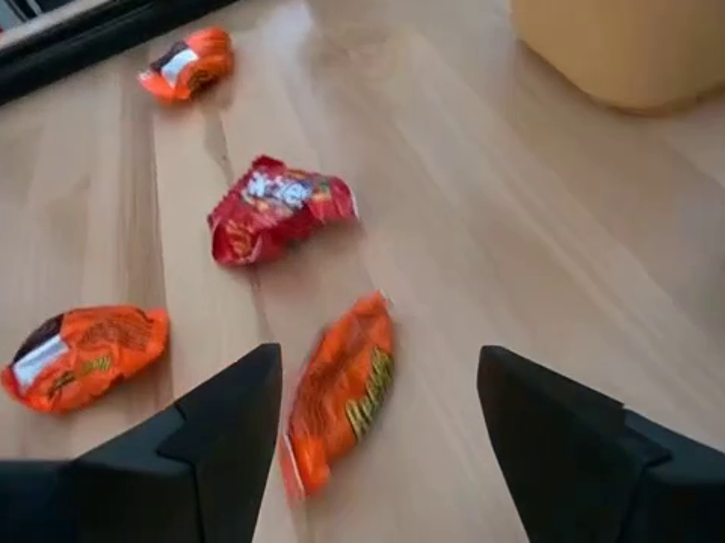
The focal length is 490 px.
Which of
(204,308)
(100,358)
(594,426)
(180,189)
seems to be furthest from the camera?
(180,189)

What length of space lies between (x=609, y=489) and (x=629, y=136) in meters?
0.203

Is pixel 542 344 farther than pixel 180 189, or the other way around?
pixel 180 189

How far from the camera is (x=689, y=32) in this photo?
19.0 cm

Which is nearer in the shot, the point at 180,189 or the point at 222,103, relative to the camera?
the point at 180,189

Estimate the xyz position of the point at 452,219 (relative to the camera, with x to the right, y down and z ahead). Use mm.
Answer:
(39, -23, 220)

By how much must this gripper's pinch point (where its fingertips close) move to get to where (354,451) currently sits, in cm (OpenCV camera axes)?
(-0.8, 4.3, 5.9)

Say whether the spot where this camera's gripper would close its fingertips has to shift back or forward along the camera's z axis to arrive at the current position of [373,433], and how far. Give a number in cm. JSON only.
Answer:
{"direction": "forward", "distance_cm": 6.1}

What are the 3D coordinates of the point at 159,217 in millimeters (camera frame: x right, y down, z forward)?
(-114, -30, 270)

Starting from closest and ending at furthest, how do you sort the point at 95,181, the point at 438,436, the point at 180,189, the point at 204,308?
the point at 438,436 → the point at 204,308 → the point at 180,189 → the point at 95,181

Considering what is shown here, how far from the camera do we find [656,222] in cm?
19.6

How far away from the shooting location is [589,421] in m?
0.071

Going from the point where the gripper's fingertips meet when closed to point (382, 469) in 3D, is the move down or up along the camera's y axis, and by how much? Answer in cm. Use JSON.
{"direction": "down", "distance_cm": 4.7}

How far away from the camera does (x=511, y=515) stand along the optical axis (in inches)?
5.78

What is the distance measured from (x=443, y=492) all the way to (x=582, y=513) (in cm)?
9.1

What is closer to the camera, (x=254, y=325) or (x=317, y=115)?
(x=254, y=325)

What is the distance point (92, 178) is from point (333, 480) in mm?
258

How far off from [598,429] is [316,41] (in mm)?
340

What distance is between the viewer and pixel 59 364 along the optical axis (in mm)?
196

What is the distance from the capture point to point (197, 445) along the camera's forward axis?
60 millimetres

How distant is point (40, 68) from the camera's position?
0.412 metres

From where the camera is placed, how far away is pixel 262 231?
217mm

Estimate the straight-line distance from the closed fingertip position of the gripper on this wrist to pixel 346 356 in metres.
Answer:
0.070

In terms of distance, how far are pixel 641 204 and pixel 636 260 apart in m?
0.028

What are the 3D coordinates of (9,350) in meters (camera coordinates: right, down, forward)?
(-0.178, 0.040, 0.236)

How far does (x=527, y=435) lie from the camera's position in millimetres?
86

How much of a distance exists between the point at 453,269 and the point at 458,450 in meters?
0.074
